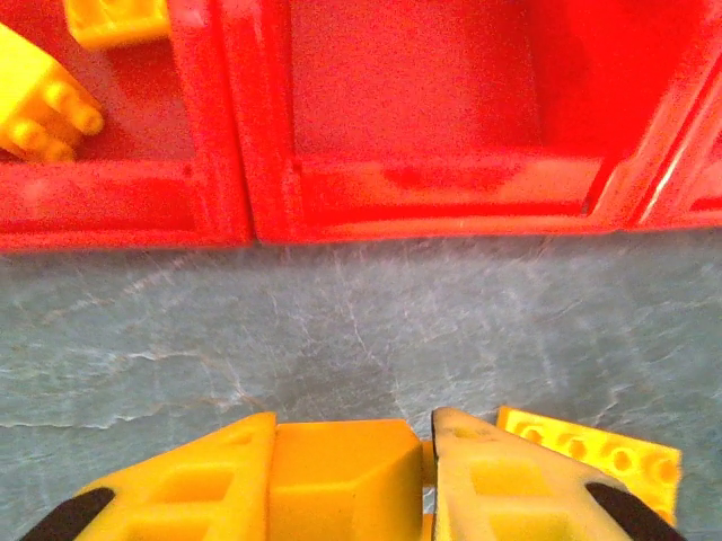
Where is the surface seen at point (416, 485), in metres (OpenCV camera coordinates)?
(0.012, 0.040, 0.083)

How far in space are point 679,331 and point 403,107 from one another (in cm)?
14.0

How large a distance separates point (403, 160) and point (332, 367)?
0.079 m

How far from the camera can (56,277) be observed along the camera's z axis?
6.26 inches

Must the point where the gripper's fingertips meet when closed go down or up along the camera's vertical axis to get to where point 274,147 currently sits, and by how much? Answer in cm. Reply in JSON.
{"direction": "up", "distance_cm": 6.7}

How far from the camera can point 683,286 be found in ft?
0.573

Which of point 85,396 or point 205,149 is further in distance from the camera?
point 85,396

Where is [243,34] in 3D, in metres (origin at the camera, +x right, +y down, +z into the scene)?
(-0.024, -0.052, 0.096)

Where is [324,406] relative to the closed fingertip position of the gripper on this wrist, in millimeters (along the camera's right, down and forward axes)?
(-12, 14, 66)

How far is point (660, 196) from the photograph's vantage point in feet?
0.442

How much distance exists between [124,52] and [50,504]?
165 mm

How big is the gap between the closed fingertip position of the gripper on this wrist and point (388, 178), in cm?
7.0

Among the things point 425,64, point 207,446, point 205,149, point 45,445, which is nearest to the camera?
point 207,446

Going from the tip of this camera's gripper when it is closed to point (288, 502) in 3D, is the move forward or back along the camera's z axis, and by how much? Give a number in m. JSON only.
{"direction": "back", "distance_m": 0.028}

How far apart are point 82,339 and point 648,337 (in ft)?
0.693

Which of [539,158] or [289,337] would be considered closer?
[539,158]

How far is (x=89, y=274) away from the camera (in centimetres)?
16.0

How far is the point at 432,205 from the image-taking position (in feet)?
0.445

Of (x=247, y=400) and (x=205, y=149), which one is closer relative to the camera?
(x=205, y=149)

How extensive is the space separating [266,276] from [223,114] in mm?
70

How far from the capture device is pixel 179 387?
15.7 centimetres

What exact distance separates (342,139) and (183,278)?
0.079 meters

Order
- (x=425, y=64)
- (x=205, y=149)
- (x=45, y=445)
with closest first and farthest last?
(x=205, y=149) → (x=45, y=445) → (x=425, y=64)

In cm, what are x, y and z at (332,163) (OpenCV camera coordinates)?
(-0.6, -3.0, 12.4)

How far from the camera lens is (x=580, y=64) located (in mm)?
149

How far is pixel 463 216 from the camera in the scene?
0.449ft

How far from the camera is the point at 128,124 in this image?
165 mm
